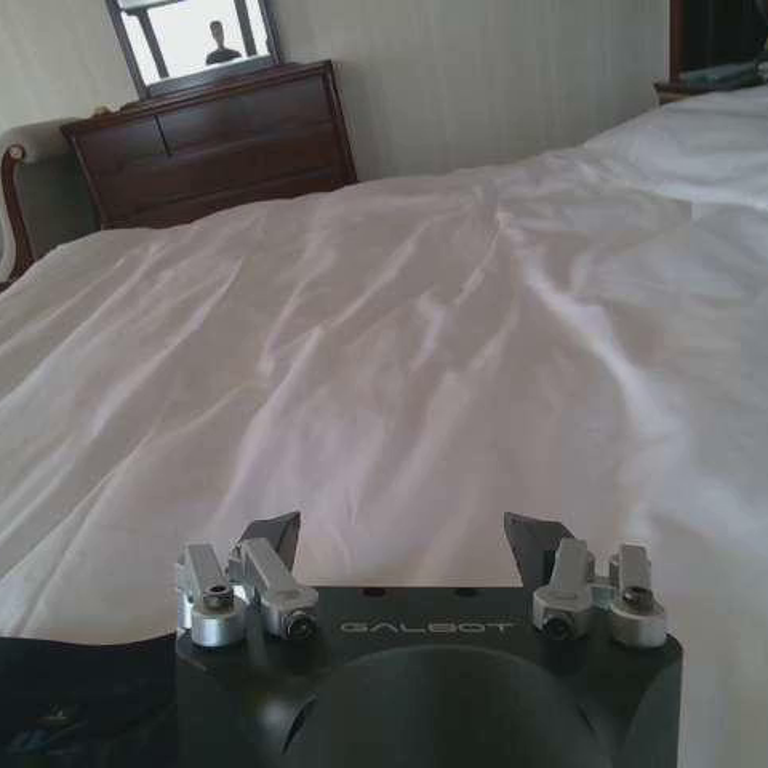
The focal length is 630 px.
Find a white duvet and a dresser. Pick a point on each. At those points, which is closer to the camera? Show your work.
White duvet: pixel (626, 336), depth ≈ 48.1 cm
Dresser: pixel (167, 160), depth ≈ 259.5 cm
Compare the depths: 48.1 < 259.5
Closer to the camera: white duvet
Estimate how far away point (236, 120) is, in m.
2.539
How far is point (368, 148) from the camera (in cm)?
305.2
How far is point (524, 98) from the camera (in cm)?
297.1
